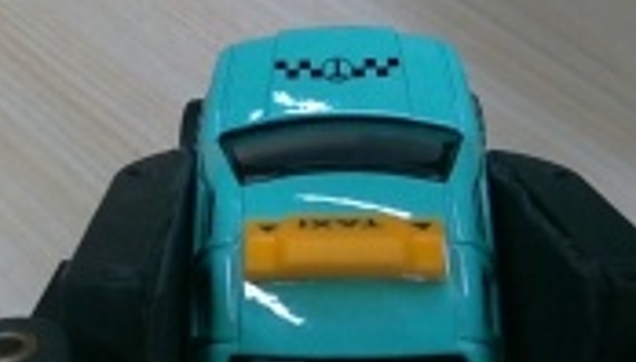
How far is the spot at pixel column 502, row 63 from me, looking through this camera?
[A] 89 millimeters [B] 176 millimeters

[B]

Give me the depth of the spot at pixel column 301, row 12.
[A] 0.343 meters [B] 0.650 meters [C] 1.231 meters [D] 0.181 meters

[D]

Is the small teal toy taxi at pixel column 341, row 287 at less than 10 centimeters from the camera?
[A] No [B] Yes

[B]

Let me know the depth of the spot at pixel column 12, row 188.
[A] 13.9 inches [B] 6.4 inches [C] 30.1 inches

[B]

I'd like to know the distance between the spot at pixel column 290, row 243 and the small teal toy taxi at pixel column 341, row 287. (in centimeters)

0.7 centimeters

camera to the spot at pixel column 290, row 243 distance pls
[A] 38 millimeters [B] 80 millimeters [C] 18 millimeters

[B]

